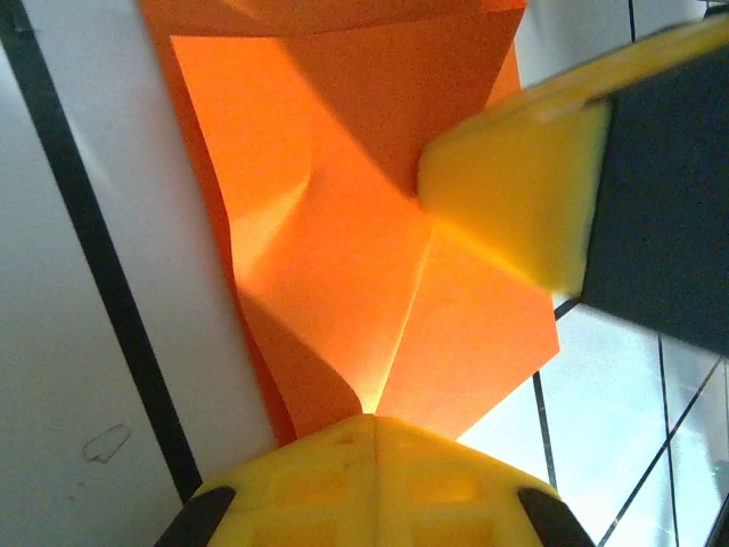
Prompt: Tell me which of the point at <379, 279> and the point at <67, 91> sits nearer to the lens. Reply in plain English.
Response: The nearer one is the point at <67, 91>.

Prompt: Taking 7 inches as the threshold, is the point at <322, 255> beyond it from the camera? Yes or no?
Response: No

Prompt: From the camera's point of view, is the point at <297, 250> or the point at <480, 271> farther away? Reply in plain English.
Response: It's the point at <480, 271>.

